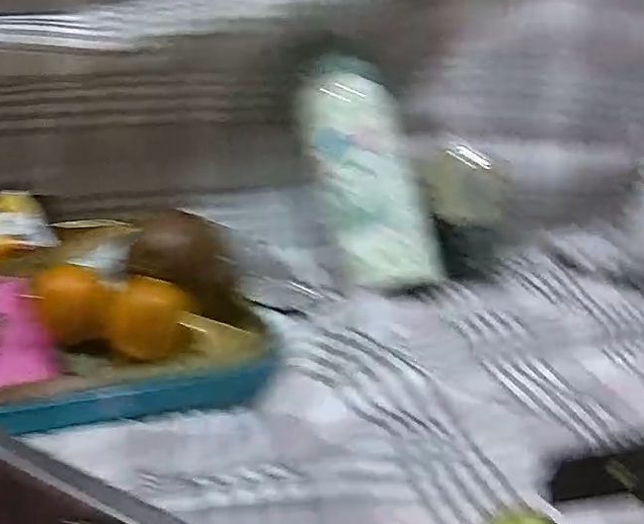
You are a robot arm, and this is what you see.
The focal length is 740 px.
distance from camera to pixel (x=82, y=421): 0.309 metres.
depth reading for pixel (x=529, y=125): 0.553 metres.
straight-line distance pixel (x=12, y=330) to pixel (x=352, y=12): 0.324 metres.
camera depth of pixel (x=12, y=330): 0.322 metres.
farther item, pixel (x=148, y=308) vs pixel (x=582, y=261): Pixel (x=582, y=261).
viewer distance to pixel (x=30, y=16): 0.428 metres.
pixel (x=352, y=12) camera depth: 0.504 metres.
